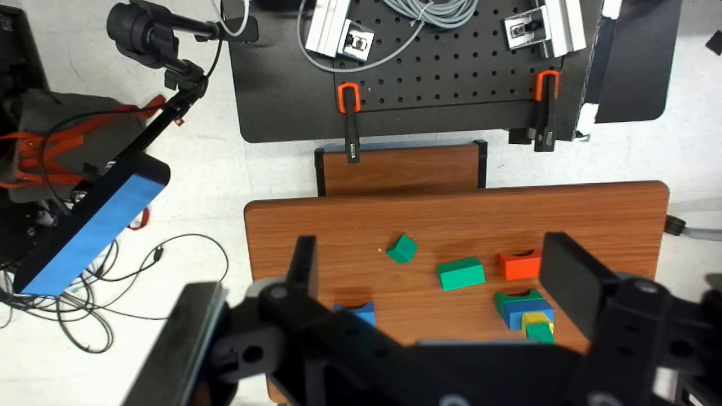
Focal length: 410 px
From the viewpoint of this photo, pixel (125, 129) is 1.216 m away.
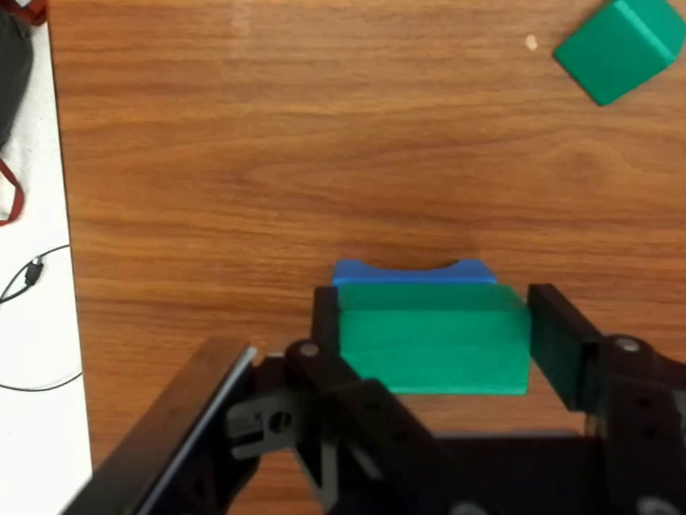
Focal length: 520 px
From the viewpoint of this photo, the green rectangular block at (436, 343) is 0.163 m away.
